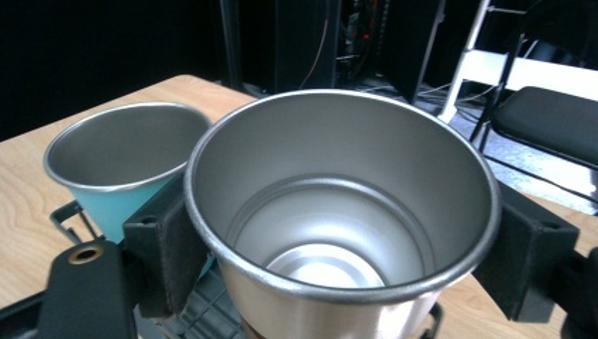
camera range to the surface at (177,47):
1251 millimeters
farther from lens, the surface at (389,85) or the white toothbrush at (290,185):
No white toothbrush in view
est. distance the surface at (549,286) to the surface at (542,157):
1835 millimeters
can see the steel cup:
Yes
